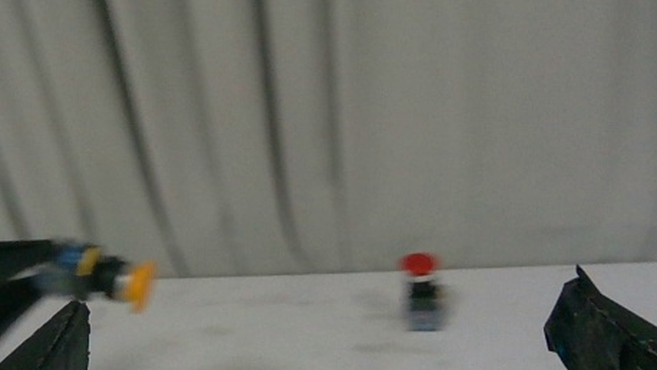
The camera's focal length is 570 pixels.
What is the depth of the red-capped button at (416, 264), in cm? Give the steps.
Actual size ≈ 3.7 cm
Edges: (400, 264), (436, 264)
Size in pixels = 436 - 400 = 36 px
Distance = focal length * actual size / size in pixels = 570 * 3.7 / 36 = 58.6 cm
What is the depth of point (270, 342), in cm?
60.7
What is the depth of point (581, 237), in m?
0.632
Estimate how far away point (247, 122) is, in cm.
64.3
